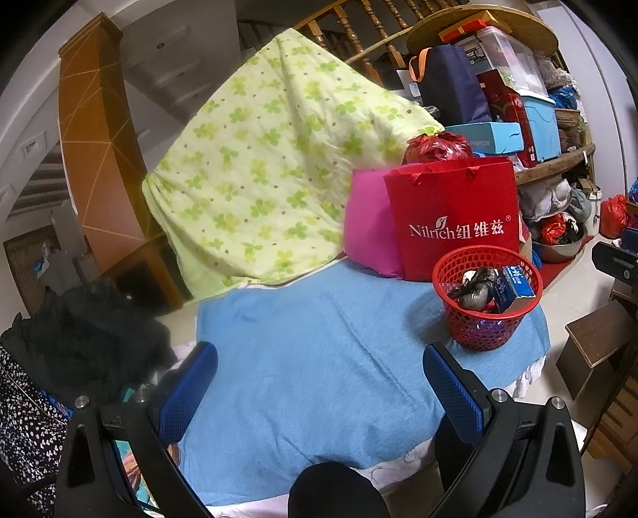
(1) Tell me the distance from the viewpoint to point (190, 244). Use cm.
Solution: 116 cm.
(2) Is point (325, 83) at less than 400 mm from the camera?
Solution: No.
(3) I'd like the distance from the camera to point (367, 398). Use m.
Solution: 0.42 m.
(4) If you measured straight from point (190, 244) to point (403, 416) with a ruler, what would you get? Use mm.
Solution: 1217 mm.
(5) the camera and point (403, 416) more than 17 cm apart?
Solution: Yes.
